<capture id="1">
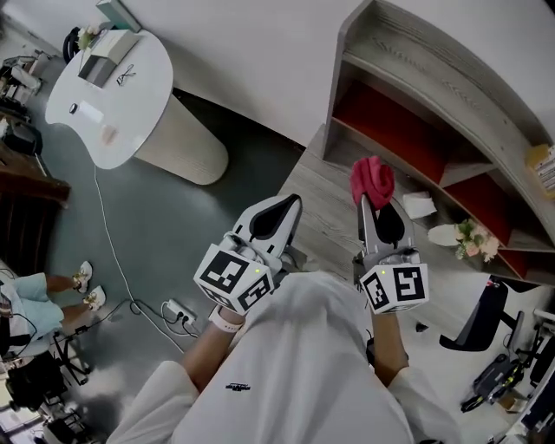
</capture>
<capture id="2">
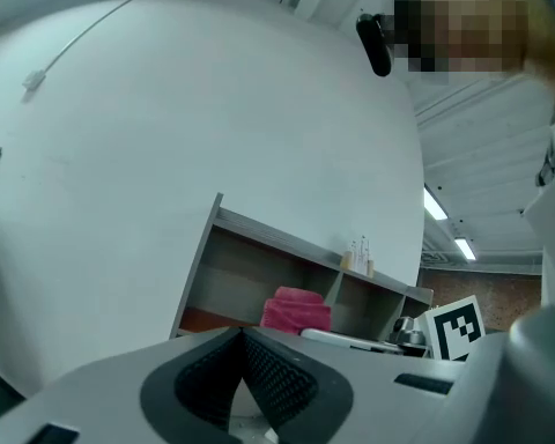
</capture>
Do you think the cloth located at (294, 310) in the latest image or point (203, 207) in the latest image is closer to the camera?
the cloth located at (294, 310) in the latest image
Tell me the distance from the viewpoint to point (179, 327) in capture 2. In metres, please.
0.251 meters
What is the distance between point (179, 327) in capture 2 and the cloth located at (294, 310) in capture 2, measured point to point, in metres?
0.227 meters
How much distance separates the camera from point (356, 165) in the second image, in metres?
0.667 meters
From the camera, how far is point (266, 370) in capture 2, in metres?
0.070 meters
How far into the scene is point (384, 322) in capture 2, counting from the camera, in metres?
0.509 meters
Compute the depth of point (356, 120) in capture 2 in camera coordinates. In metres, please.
0.726 meters
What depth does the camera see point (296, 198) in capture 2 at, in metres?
0.532 meters
